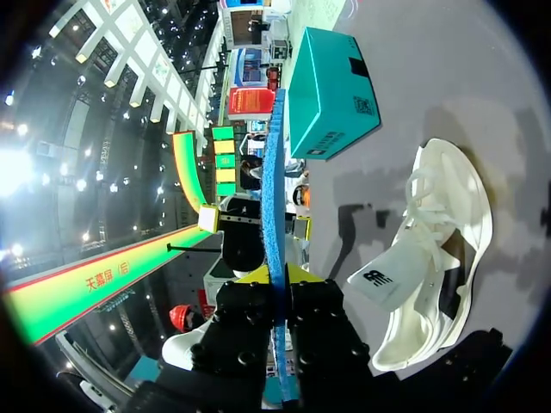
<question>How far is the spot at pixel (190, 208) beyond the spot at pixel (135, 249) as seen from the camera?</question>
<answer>3.60 m.</answer>
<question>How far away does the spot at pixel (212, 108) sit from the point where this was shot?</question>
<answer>7.59 m.</answer>
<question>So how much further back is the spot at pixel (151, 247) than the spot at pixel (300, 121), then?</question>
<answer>4.53 m.</answer>
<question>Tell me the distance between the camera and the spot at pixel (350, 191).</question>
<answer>0.49 m.</answer>
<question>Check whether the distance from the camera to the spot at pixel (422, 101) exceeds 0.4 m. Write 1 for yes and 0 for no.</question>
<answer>0</answer>
